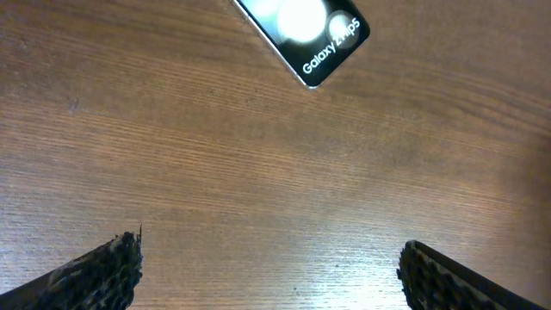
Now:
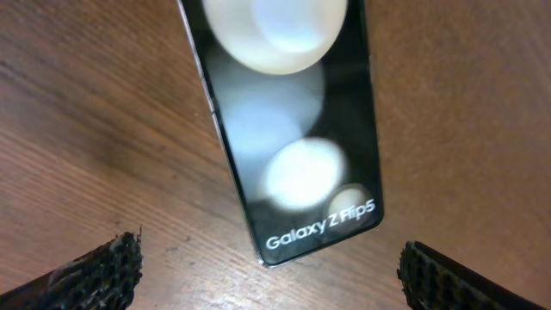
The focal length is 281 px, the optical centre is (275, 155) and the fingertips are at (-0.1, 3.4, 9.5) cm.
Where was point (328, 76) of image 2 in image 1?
out of view
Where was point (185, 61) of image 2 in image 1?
out of view
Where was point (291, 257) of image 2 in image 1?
[324, 75]
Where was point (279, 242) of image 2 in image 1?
[311, 66]
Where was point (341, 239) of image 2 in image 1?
[349, 53]
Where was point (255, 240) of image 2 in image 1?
[295, 70]
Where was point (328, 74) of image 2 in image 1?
out of view
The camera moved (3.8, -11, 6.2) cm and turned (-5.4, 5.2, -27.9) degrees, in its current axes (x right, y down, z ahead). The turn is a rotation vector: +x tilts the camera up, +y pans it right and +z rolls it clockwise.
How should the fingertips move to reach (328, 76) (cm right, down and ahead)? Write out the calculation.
Match in image 1: out of view, so can't triangulate
Estimated depth ≈ 12.2 cm
Right of the camera = (x − centre x) × depth ÷ focal length = (328 − 275) × 12.2 ÷ 281 = 2.3 cm
Down from the camera = (y − centre y) × depth ÷ focal length = (76 − 155) × 12.2 ÷ 281 = -3.4 cm
From the fingertips = (right, down, depth) − fingertips = (2.3, -3.4, 12.2) − (-0.1, 3.4, 9.5) = (2.4, -6.8, 2.7) cm
Between the fingers? no
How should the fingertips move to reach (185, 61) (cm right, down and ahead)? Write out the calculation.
Match in image 1: out of view, so can't triangulate
Estimated depth ≈ 11.1 cm
Right of the camera = (x − centre x) × depth ÷ focal length = (185 − 275) × 11.1 ÷ 281 = -3.6 cm
Down from the camera = (y − centre y) × depth ÷ focal length = (61 − 155) × 11.1 ÷ 281 = -3.7 cm
From the fingertips = (right, down, depth) − fingertips = (-3.6, -3.7, 11.1) − (-0.1, 3.4, 9.5) = (-3.5, -7.1, 1.6) cm
Between the fingers? no
